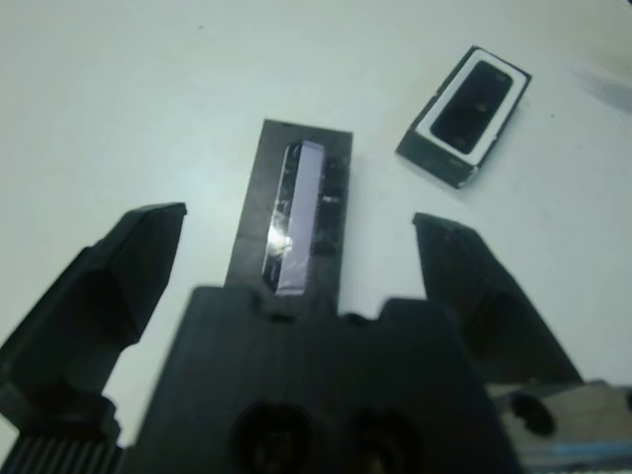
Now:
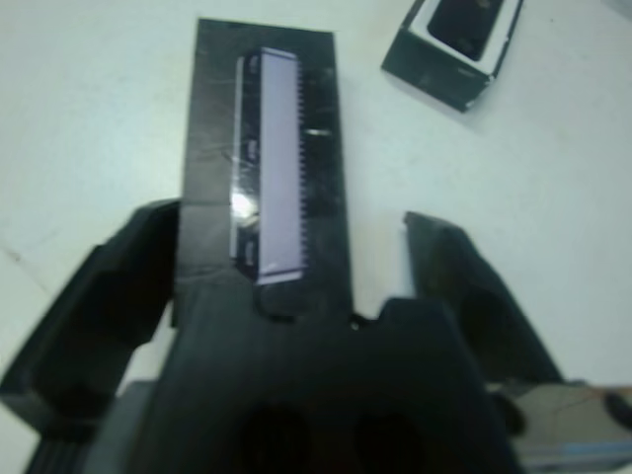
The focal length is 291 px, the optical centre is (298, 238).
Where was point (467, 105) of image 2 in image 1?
[459, 184]
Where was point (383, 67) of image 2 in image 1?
[397, 151]
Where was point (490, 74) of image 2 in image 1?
[475, 165]
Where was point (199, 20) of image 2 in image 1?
[265, 120]
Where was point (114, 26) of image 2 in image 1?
[212, 113]
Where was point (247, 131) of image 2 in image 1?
[284, 194]
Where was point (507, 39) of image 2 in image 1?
[495, 138]
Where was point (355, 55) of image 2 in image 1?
[376, 142]
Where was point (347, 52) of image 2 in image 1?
[370, 139]
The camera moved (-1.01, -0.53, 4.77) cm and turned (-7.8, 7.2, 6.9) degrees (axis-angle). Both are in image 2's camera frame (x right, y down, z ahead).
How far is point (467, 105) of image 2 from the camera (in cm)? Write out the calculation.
Same point in image 1: (459, 184)
Lens distortion: small
Without the rotation = (459, 184) rotated by (7.8, -7.2, -6.9) degrees = (410, 129)
Shift in x = 410 - 467 = -57 px
Pixels from centre = 410 - 298 = 112 px
Depth = (focal length * move right - pixels from centre * move ahead) / shift = (291 * (-1.01) - 112 * 4.77) / (-57) = (-293.91 - 534.24) / (-57) = -828.15 / (-57) = 14.5 cm
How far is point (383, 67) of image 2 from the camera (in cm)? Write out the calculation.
Same point in image 1: (397, 151)
Lens distortion: small
Without the rotation = (397, 151) rotated by (7.8, -7.2, -6.9) degrees = (348, 100)
Shift in x = 348 - 383 = -35 px
Pixels from centre = 348 - 298 = 50 px
Depth = (focal length * move right - pixels from centre * move ahead) / shift = (291 * (-1.01) - 50 * 4.77) / (-35) = (-293.91 - 238.5) / (-35) = -532.41 / (-35) = 15.2 cm
